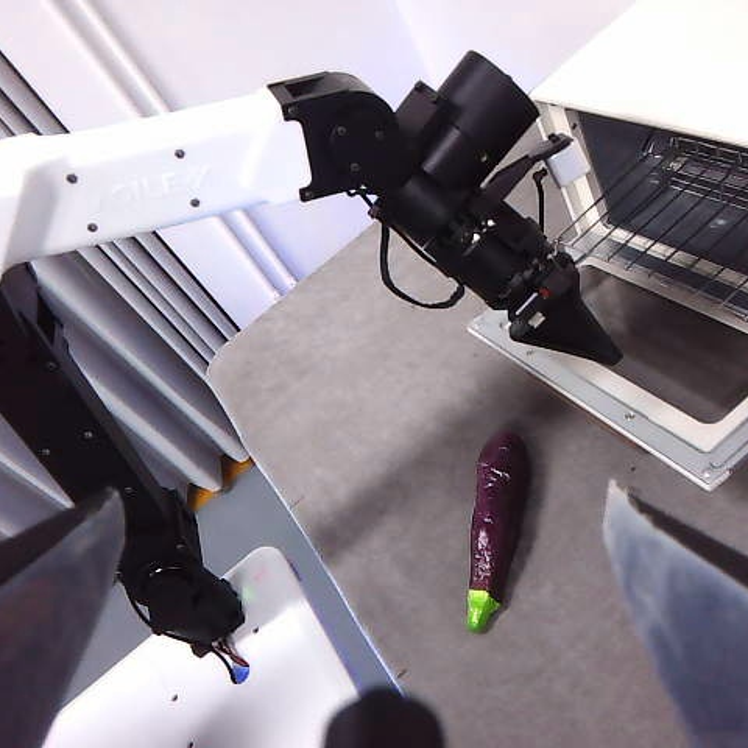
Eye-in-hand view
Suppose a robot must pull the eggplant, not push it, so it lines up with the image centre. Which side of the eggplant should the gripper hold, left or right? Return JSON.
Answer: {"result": "left"}
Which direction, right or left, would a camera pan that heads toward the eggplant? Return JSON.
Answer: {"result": "right"}
